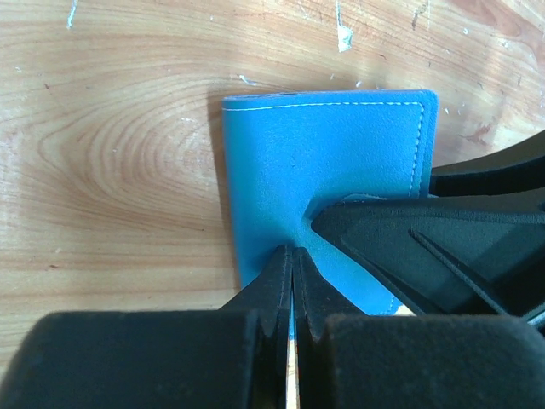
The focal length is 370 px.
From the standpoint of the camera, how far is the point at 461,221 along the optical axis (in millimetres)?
123

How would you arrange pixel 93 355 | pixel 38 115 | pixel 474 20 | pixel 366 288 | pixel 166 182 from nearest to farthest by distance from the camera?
pixel 93 355
pixel 38 115
pixel 166 182
pixel 366 288
pixel 474 20

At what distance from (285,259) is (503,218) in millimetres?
73

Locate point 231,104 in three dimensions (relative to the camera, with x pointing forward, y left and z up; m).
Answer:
(0.123, 0.013, 0.033)

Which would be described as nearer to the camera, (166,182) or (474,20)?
(166,182)

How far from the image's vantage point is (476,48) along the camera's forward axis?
0.190m

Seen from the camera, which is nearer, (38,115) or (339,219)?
(38,115)

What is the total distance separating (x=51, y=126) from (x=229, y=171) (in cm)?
5.5

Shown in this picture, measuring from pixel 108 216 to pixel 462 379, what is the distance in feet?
0.379

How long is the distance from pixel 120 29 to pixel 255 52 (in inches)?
1.75

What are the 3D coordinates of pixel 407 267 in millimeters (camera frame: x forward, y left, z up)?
(137, -52, -24)

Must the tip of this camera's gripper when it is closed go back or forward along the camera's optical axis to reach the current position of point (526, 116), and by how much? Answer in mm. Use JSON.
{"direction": "forward", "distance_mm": 82}

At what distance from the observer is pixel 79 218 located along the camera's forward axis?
118mm

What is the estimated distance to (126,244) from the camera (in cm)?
12.7

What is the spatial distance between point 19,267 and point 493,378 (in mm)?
126

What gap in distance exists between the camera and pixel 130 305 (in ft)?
0.436

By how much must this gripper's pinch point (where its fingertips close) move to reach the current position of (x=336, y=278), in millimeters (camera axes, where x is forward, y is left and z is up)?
(6, -19, -11)

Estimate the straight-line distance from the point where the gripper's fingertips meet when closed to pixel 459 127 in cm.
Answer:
12.5

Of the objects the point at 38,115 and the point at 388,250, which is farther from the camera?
the point at 388,250

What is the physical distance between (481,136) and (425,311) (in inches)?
5.08

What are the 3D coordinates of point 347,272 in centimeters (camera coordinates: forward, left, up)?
(15.5, -3.2, -2.9)

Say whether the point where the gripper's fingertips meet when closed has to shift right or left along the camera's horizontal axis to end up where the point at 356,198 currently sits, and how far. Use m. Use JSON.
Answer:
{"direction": "right", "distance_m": 0.024}

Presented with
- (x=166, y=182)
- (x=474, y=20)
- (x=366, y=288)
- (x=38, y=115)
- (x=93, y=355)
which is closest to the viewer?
(x=93, y=355)

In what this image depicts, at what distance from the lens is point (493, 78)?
0.203 metres

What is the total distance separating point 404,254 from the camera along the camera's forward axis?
135 millimetres

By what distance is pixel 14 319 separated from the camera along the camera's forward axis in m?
0.116

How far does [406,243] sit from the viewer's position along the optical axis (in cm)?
13.3
